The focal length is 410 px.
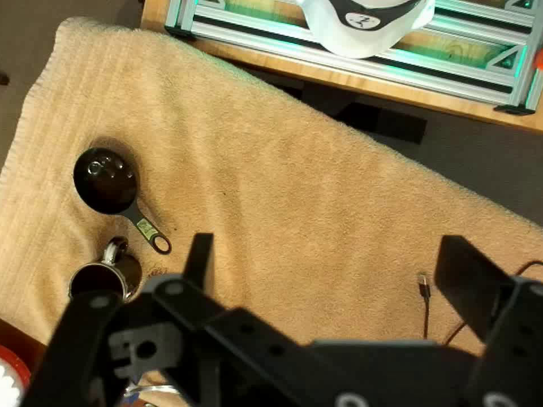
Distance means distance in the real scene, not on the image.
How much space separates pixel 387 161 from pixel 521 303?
467 mm

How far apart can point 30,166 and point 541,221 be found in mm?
1453

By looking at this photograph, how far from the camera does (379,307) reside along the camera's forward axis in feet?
1.914

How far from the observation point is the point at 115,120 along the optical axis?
0.565 meters

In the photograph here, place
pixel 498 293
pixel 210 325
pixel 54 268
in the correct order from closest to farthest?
pixel 210 325
pixel 498 293
pixel 54 268

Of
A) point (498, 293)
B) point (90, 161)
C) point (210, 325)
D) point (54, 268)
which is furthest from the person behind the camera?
point (54, 268)

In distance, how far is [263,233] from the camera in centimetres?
57.6

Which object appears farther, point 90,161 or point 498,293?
point 90,161

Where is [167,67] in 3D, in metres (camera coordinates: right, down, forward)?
(-0.141, -0.185, 0.556)

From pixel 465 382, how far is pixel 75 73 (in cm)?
60.7

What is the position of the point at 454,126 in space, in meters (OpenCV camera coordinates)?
(0.577, -0.245, 1.358)

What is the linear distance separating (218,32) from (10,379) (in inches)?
22.06

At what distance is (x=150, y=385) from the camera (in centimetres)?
59.9

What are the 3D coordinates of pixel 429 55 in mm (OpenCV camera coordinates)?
(220, -208, 598)

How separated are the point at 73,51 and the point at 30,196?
216mm

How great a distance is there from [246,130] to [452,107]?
291 millimetres

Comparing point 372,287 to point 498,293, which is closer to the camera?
point 498,293

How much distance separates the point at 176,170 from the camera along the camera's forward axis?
56.8 centimetres

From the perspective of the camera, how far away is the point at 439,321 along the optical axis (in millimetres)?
583

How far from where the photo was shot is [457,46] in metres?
0.592

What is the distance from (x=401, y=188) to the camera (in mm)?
565

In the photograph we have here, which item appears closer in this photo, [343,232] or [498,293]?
[498,293]

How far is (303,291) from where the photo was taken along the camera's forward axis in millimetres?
584
